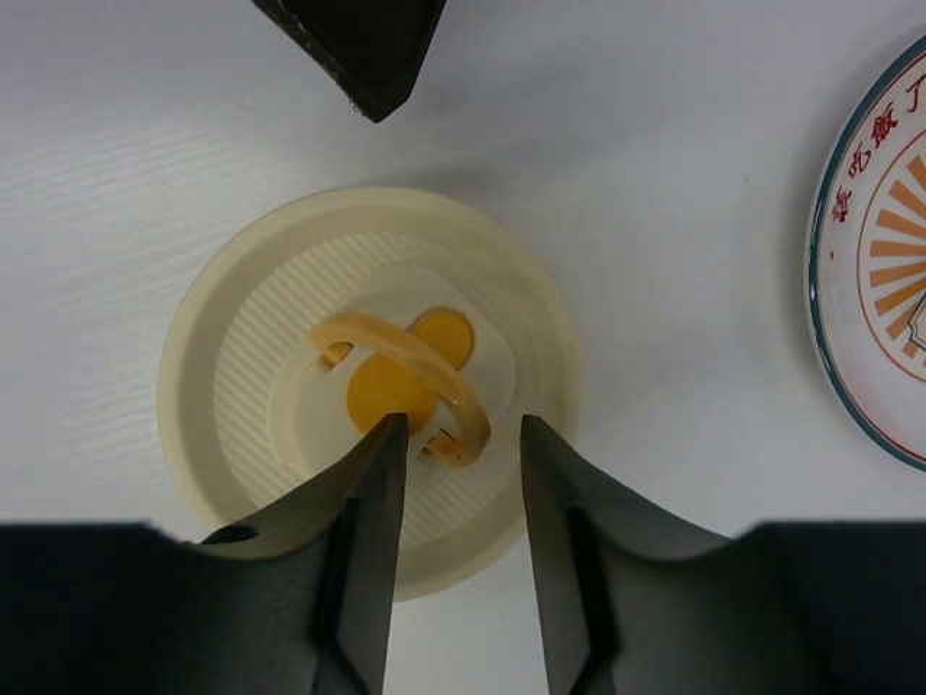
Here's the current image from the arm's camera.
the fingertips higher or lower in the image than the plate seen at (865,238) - lower
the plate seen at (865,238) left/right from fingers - right: 17 cm
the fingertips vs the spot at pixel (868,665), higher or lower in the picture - higher
